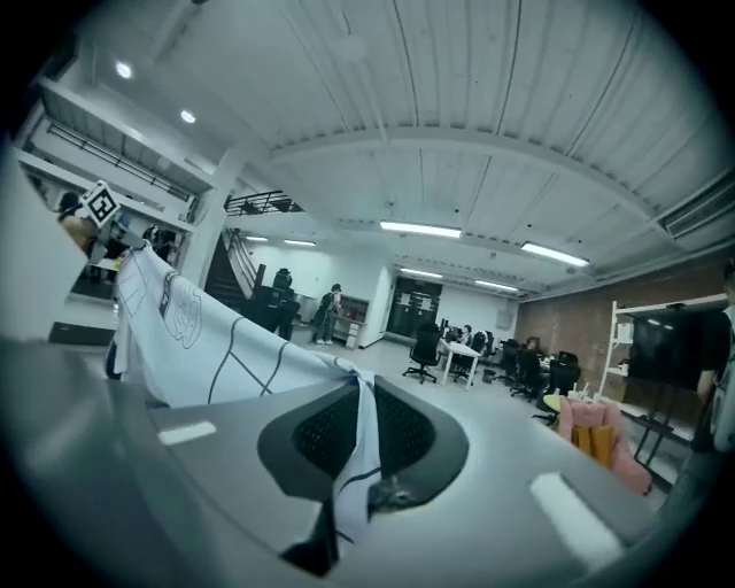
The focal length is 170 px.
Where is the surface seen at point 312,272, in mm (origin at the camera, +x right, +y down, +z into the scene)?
(-1651, -530, 4780)

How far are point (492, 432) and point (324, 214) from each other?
447.4 cm

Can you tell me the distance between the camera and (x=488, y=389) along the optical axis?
2896 millimetres

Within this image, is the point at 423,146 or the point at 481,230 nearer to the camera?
the point at 423,146

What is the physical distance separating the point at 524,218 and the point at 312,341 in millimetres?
4585

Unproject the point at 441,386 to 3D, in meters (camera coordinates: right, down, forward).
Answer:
(1.317, 1.775, 2.860)

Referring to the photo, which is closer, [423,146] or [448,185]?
[423,146]

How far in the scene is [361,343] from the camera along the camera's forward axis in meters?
4.29

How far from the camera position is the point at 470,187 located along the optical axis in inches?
68.80

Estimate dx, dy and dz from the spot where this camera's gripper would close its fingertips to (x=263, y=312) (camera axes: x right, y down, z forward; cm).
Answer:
(-98.3, 14.7, 133.7)

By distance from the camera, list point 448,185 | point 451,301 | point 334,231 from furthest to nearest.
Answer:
point 451,301 > point 334,231 > point 448,185

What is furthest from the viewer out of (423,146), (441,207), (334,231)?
(334,231)

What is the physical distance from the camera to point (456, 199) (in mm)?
2024

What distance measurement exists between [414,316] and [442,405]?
2.98 metres

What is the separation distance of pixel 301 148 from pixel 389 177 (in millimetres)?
1137

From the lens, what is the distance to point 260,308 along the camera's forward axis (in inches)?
55.67

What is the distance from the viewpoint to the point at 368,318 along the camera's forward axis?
14.109 ft

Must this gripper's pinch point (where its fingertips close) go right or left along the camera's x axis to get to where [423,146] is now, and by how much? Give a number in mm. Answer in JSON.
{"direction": "right", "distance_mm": 473}

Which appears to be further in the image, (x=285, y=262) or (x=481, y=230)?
(x=285, y=262)

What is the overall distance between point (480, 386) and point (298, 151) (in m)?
5.02

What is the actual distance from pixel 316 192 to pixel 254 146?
1.27 meters

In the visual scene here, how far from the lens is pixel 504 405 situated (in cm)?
220.2

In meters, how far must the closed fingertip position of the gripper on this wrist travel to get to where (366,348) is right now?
4.51

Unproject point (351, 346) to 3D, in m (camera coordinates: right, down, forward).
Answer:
(-0.457, 1.334, 4.074)

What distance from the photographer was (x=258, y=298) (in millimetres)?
1399

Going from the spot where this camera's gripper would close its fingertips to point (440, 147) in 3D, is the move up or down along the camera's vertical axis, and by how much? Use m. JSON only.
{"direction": "up", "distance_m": 1.311}

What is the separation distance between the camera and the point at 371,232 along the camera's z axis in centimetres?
348.9
